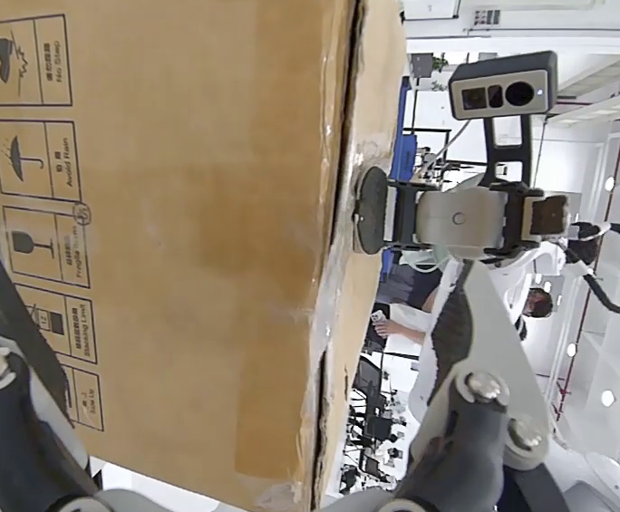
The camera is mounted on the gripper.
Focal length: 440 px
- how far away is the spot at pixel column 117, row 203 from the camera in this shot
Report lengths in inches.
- Looks like 6.6 inches.
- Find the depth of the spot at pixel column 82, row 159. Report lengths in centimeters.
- Looks like 16.5 centimeters.
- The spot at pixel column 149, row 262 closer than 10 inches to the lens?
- yes
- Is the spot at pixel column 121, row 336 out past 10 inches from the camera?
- no
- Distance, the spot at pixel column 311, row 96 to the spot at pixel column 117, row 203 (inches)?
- 3.5 inches or so.
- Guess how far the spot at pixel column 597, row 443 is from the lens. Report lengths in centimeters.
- It's about 559.8 centimeters away.
